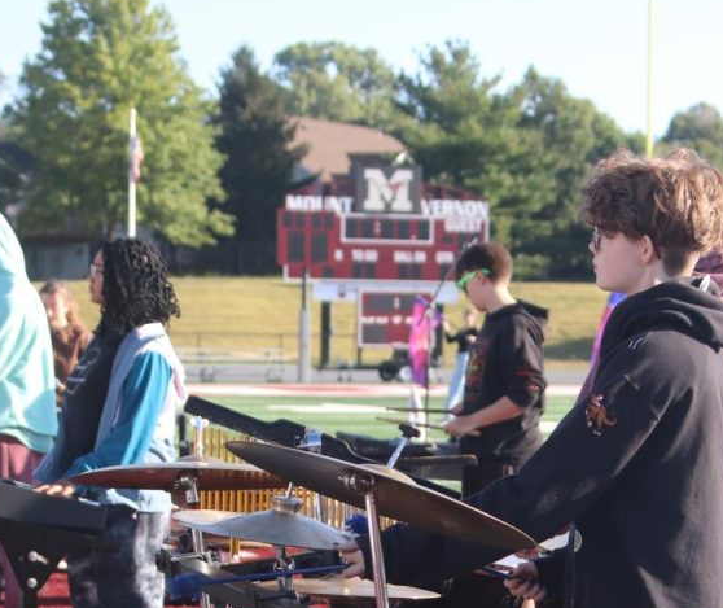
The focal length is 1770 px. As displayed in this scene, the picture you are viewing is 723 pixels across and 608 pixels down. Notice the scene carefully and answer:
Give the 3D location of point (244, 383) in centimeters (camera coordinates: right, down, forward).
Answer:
(-293, 197, 4415)

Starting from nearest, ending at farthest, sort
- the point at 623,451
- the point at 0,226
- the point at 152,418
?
the point at 623,451
the point at 152,418
the point at 0,226

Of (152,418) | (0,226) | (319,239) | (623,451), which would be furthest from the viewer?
(319,239)

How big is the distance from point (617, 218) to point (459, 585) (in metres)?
1.14

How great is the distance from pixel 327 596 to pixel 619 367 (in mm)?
810

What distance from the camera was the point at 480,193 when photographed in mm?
77800

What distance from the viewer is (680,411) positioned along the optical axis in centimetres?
355

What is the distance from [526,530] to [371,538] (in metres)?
0.30

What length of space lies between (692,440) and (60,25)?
78.3m

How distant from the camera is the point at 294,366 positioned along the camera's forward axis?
50.8 m

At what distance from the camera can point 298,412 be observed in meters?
30.5

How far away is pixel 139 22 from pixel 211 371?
3562cm

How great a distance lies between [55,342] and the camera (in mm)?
11544

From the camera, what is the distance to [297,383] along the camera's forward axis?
44.7 m

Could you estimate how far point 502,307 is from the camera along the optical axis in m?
8.50

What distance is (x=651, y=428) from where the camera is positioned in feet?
11.4

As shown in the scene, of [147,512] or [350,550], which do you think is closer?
[350,550]

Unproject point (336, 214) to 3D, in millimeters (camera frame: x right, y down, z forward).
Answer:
(-639, -2231, 44447)

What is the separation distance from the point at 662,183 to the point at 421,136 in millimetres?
76780

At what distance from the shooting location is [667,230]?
12.4 feet

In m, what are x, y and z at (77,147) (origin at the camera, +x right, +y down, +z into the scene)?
(-12.53, -6.93, 77.60)

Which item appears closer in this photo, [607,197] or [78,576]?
[607,197]

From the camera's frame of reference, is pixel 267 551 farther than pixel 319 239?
No
